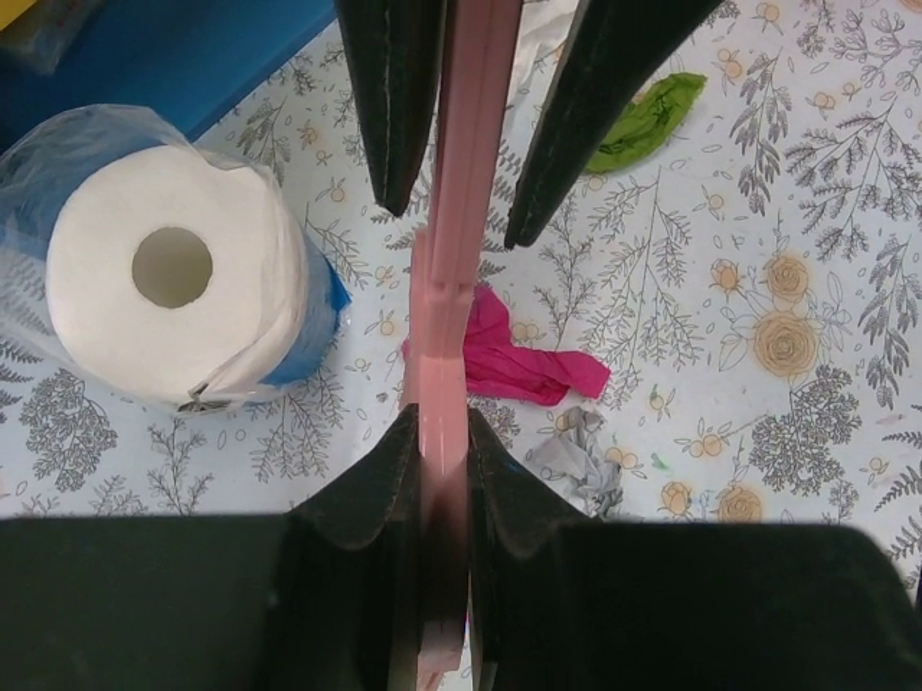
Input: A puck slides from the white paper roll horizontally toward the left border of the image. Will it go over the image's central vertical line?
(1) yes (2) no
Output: 2
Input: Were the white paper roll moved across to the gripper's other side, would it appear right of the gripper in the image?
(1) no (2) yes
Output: 2
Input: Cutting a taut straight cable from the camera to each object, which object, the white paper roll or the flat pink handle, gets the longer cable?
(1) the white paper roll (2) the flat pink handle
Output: 1
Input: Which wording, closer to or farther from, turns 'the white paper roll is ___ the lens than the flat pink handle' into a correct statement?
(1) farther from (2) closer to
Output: 1
